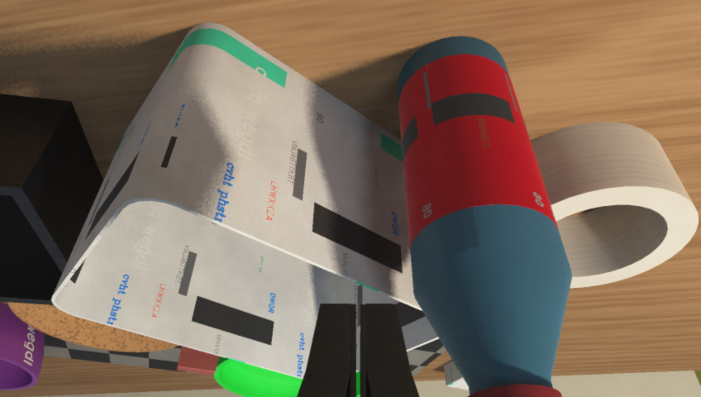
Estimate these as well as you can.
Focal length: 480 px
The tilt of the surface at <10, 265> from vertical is 0°.
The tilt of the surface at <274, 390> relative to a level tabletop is 79°.
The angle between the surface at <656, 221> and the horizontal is 90°.
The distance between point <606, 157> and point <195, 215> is 24.1cm.
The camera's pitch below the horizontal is 39°.
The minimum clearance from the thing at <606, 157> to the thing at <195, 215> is 4.1cm.
